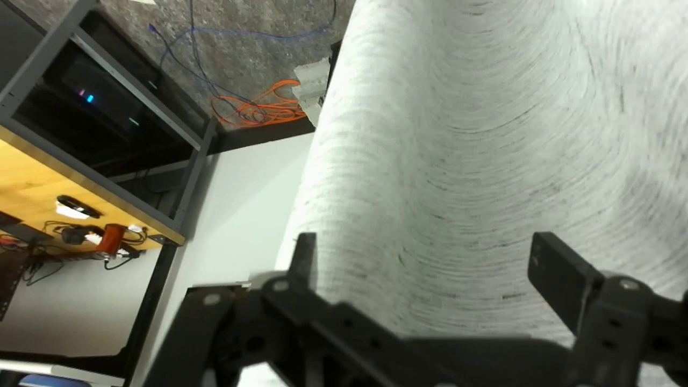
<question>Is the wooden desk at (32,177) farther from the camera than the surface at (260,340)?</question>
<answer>yes</answer>
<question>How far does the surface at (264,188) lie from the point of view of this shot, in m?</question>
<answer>Depth: 1.989m.</answer>
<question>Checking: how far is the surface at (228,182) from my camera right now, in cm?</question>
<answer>212.0cm, roughly.</answer>
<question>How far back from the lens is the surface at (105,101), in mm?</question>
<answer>I'd say 1753mm.</answer>
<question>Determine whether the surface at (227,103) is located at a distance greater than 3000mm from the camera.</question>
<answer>no</answer>
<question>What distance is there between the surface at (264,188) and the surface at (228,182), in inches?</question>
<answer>Approximately 10.3in.</answer>
